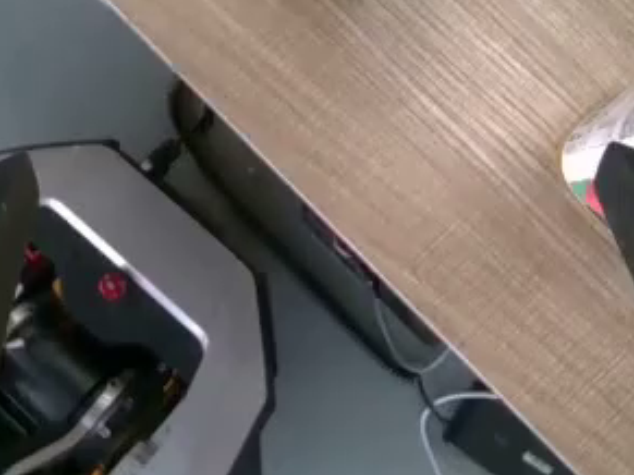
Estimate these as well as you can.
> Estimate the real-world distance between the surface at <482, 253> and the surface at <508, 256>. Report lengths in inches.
roughly 0.4 inches
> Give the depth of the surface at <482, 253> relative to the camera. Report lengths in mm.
The camera is 300 millimetres from the surface at <482, 253>.
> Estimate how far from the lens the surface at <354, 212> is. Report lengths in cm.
It's about 30.3 centimetres away.
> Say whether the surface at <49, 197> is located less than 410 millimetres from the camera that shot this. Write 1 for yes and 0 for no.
0
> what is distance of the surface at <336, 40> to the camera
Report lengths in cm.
The camera is 30.6 centimetres from the surface at <336, 40>.
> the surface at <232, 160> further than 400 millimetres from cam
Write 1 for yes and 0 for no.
1
